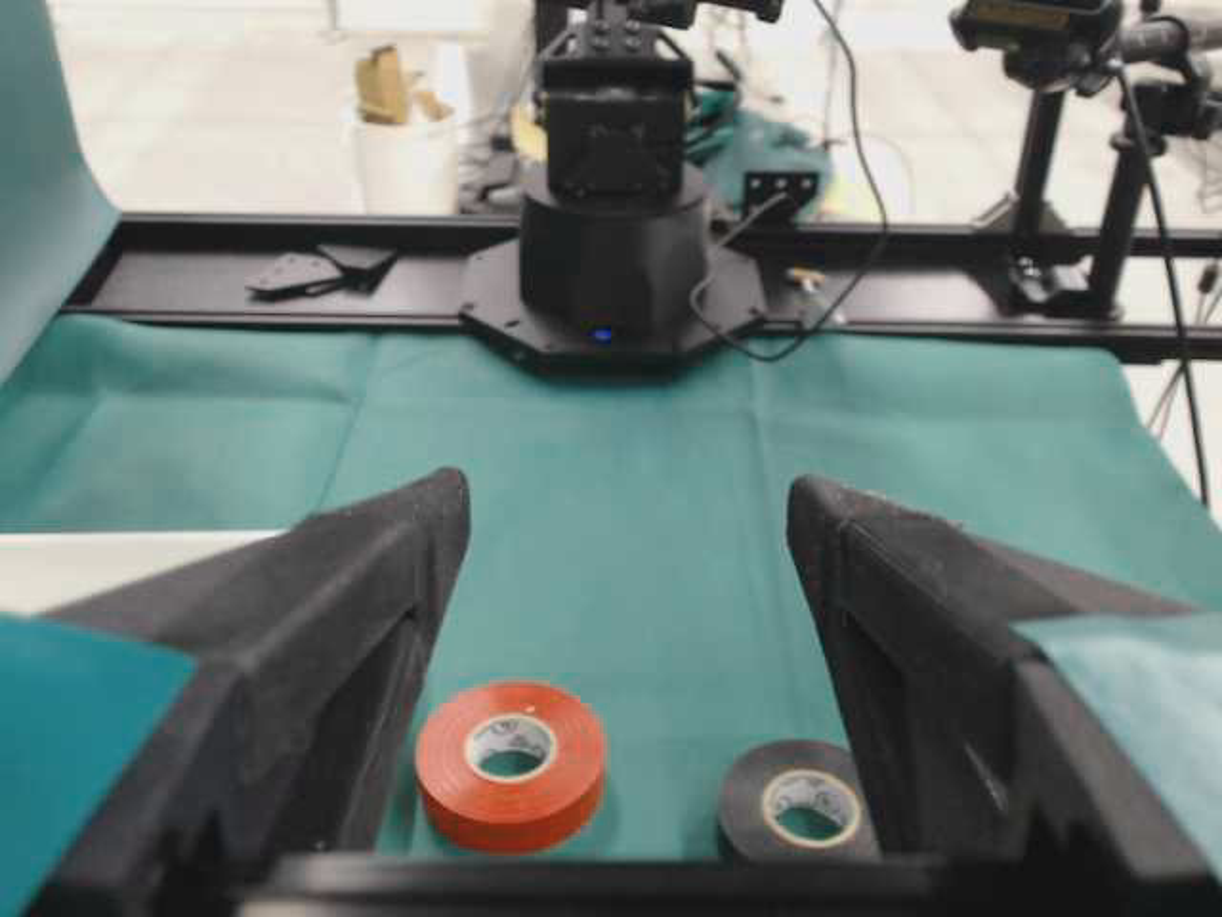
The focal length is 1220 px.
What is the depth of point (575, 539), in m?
0.629
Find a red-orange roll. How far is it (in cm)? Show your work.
Pixel: (506, 801)
Edge pixels: (417, 767), (604, 767)
Size in pixels = 604 - 417 = 187 px
Real size: about 7.2 cm
Depth = focal length * real size / size in pixels = 1220 * 7.2 / 187 = 47.0 cm
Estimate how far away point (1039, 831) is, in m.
0.088
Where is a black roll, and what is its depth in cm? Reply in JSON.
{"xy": [751, 812], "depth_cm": 45.3}
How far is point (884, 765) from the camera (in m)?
0.129
